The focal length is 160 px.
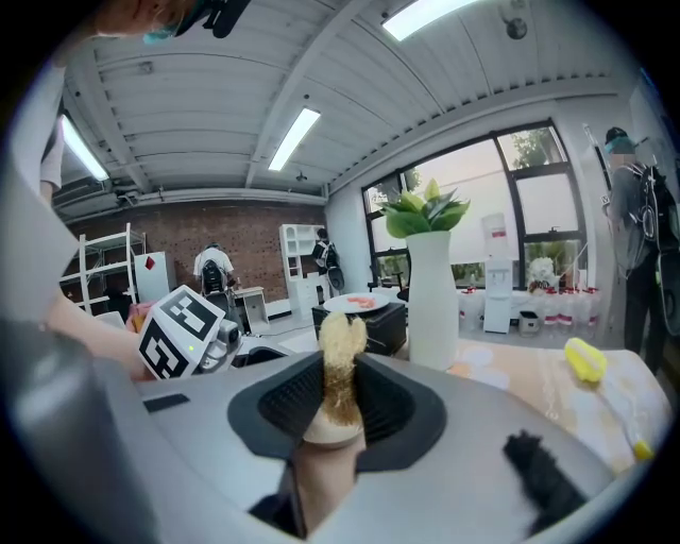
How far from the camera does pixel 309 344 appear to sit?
0.401m

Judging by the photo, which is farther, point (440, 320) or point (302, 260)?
point (302, 260)

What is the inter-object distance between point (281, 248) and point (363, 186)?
2232 millimetres

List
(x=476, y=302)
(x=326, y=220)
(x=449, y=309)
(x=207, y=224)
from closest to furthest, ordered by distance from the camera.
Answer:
(x=449, y=309), (x=476, y=302), (x=207, y=224), (x=326, y=220)

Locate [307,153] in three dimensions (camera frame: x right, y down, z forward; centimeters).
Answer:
(-60.8, -203.3, 229.1)

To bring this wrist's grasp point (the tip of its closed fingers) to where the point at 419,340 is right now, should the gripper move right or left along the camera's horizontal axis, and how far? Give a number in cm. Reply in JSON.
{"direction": "right", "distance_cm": 13.5}

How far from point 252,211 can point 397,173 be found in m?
2.929

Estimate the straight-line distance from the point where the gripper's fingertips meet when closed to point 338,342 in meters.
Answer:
0.006

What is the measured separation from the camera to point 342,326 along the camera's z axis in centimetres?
12.3

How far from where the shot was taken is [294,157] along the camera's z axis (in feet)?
7.648

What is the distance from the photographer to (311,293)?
310.1 cm

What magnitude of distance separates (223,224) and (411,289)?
135.30 inches

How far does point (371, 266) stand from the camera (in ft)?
10.892

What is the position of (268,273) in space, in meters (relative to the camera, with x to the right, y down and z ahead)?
(-1.550, -0.006, 3.108)

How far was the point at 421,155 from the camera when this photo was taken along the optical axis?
2148 mm

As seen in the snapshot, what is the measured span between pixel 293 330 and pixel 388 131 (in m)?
3.564

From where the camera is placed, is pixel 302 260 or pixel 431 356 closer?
pixel 431 356

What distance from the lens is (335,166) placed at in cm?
281.3

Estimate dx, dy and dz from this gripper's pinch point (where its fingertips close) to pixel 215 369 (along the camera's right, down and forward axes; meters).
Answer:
(-0.120, 0.041, 0.012)

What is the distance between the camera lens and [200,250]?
2287 mm

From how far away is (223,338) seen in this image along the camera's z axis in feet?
0.475

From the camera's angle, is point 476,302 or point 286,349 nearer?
point 286,349

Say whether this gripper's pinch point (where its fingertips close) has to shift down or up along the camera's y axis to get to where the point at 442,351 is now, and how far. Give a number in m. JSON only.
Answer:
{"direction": "down", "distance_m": 0.073}

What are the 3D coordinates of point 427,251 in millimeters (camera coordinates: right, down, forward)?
(130, -35, 229)

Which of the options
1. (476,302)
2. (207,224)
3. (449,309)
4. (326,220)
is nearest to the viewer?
(449,309)

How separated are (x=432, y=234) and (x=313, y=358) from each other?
227 mm

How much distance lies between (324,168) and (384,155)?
3.881 feet
